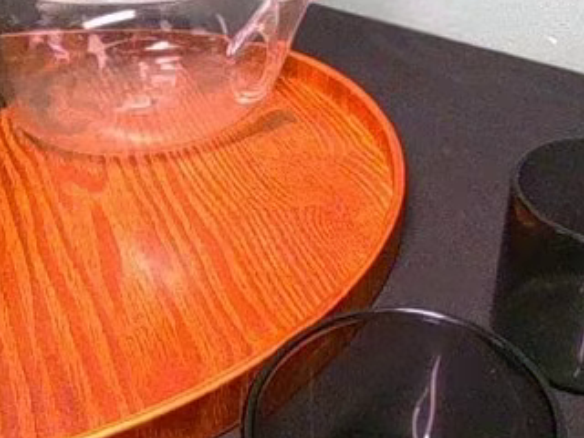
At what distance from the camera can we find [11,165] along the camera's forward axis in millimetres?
351

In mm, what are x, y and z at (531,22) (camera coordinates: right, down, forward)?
(152, -124, 445)

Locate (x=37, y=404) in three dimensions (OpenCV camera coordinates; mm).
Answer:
(-76, 56, 224)

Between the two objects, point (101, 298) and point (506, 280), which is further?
point (101, 298)

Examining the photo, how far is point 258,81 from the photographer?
337mm

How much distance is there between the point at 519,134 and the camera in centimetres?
36.1

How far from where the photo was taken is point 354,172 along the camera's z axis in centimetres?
32.8

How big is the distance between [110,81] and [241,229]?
90 millimetres

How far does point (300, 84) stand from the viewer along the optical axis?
0.407 m

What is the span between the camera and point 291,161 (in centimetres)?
33.9

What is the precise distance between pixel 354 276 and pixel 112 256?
0.099 meters

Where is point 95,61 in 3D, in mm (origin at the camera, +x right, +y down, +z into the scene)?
(-83, -67, 320)

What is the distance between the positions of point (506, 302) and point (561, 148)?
0.056 metres

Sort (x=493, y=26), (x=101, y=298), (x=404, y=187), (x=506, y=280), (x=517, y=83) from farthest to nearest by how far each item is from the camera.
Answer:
1. (x=493, y=26)
2. (x=517, y=83)
3. (x=404, y=187)
4. (x=101, y=298)
5. (x=506, y=280)

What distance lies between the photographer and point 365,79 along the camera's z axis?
42.9 centimetres

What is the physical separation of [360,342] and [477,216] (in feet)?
0.453

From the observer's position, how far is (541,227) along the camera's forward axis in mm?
198

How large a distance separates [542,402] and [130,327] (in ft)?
0.470

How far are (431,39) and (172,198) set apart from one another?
24.3 centimetres

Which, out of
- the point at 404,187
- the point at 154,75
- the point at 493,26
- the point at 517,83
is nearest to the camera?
the point at 404,187

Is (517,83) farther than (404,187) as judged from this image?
Yes

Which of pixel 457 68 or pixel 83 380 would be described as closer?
pixel 83 380

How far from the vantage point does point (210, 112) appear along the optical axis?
0.336 m
